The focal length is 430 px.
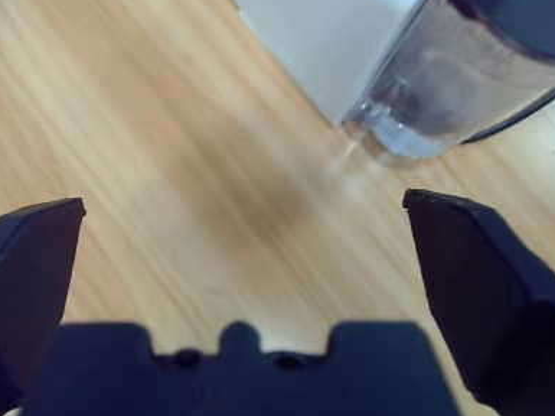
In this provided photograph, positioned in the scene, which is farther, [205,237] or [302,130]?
[302,130]

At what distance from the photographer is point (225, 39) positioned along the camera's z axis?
0.355 metres

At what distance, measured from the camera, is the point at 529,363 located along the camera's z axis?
0.281ft

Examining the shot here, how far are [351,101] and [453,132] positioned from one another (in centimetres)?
6.9

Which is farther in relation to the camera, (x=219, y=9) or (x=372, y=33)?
(x=219, y=9)

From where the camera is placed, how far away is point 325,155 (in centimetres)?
34.5

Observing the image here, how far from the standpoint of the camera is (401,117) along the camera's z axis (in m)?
0.286

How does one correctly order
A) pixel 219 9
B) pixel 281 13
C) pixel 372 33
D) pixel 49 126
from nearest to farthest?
pixel 372 33, pixel 281 13, pixel 49 126, pixel 219 9

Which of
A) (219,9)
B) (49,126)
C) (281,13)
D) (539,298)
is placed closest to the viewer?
(539,298)

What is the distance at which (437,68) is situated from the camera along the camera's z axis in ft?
0.742

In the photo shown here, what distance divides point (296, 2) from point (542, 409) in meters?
0.263

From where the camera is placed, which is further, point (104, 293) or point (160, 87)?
point (160, 87)

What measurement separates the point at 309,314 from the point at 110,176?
18.5 cm

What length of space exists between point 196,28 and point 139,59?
2.15 inches

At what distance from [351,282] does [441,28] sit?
7.32 inches

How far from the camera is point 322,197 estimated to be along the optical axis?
1.110 ft

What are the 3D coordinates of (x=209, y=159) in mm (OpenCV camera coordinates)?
(-53, -38, 335)

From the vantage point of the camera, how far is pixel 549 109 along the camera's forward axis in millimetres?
372

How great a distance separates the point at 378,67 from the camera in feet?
0.846

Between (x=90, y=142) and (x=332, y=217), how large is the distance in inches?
7.82

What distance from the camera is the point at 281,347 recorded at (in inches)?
12.36

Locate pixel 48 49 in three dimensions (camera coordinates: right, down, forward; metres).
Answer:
(-0.186, -0.129, 0.338)

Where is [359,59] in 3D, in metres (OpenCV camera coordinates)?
(0.048, -0.087, 0.261)
